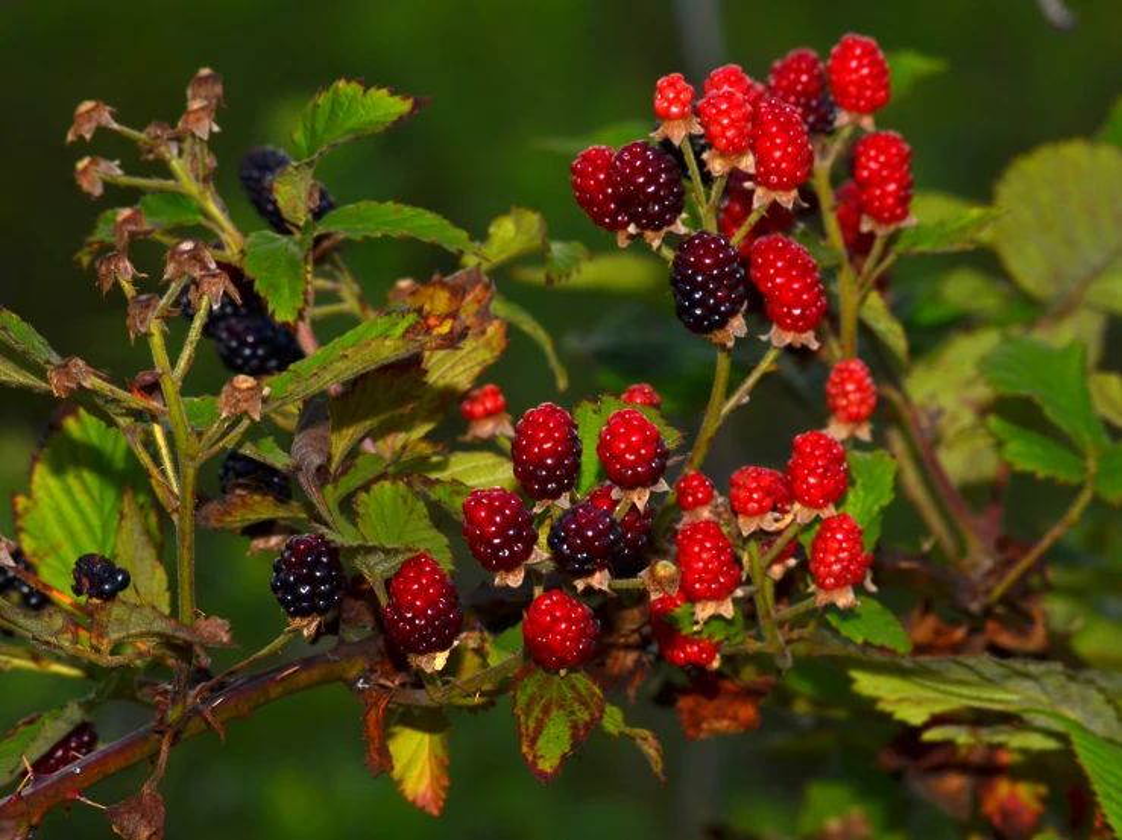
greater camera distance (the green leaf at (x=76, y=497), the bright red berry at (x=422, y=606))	the green leaf
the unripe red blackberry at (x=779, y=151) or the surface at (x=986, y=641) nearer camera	the unripe red blackberry at (x=779, y=151)
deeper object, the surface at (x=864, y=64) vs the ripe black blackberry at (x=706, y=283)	the surface at (x=864, y=64)
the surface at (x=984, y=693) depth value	406 millimeters
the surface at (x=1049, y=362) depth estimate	479 millimeters
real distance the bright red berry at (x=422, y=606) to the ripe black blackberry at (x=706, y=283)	78 millimeters
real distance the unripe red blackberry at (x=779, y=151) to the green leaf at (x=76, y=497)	156 millimeters
